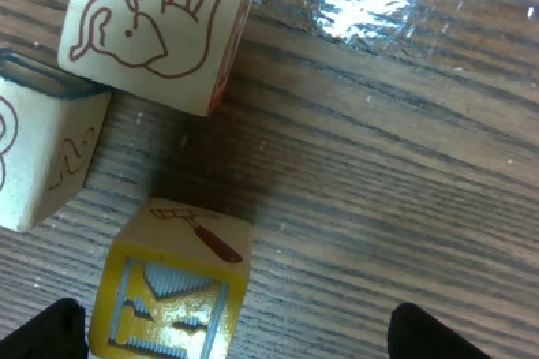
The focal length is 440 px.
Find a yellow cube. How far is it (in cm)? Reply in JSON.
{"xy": [173, 284], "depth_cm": 9.3}
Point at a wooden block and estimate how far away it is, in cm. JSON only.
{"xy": [3, 118], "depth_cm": 8.6}
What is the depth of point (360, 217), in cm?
12.1
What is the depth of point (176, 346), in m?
0.096
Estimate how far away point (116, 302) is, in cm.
9.4
